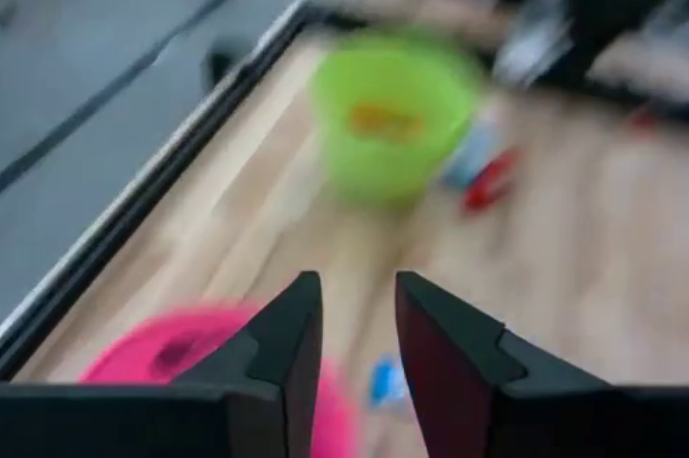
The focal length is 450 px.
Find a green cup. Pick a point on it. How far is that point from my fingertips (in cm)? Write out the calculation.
Where the fingertips would meet: pixel (360, 290), depth ≈ 11.0 cm
Green cup: pixel (400, 73), depth ≈ 47.2 cm
Forward = object depth - fingertip depth = 47.2 - 11.0 = 36.2 cm
Right of the fingertips ≈ 7.5 cm
Down from the fingertips ≈ -16.3 cm
Total distance = √(forward² + right² + down²) = √(36.2² + 7.5² + (-16.3)²) = 40.4 cm
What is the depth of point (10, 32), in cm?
213.5
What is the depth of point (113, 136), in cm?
172.2
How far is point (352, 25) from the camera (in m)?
0.666
